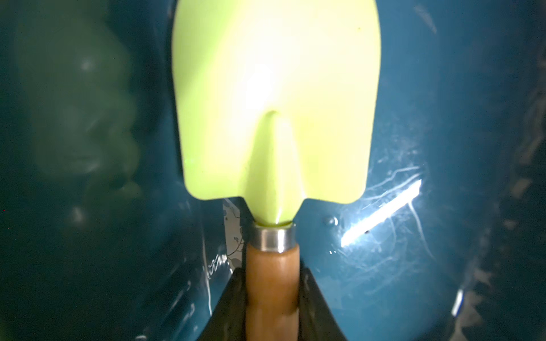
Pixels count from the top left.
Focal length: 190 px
<question>Need depth of the point at <406, 280> from the camera. Give it in cm. A rough figure will do.</question>
<answer>9 centimeters.</answer>
<question>Need depth of the shovel at <275, 103> from the camera. Give it in cm. A rough figure will do.</question>
<answer>7 centimeters.</answer>
<question>Need depth of the point at <349, 320> from the camera. Give it in cm. A rough figure will do.</question>
<answer>10 centimeters.</answer>
<question>Need depth of the point at <111, 54> from the camera. Give it in cm. A rough figure will do.</question>
<answer>6 centimeters.</answer>
<question>Need depth of the point at <498, 257> from the camera. Give it in cm. A rough figure will do.</question>
<answer>8 centimeters.</answer>
<question>Need depth of the point at <378, 88> from the camera. Give it in cm. A rough figure will do.</question>
<answer>7 centimeters.</answer>
<question>What depth would a depth sensor at the camera report for the point at <240, 283>? Give it in cm. A rough figure will do.</question>
<answer>8 centimeters.</answer>
<question>How much distance separates the camera from the point at <304, 66>? Give it in cm. A rough figure will do.</question>
<answer>6 centimeters.</answer>
